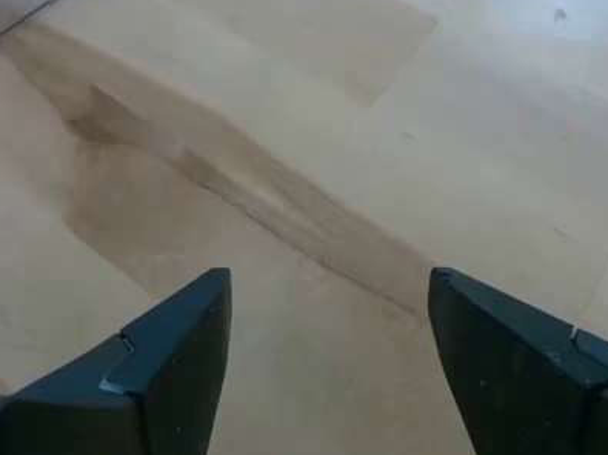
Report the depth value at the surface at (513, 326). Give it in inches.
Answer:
Approximately 3.0 inches
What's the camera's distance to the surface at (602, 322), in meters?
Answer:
Approximately 0.136 meters
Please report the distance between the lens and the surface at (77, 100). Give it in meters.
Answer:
Approximately 0.172 meters
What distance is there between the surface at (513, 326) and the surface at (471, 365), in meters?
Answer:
Approximately 0.015 meters
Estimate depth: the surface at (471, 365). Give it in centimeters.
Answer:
Approximately 8.8 centimeters
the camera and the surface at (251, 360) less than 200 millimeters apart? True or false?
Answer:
True
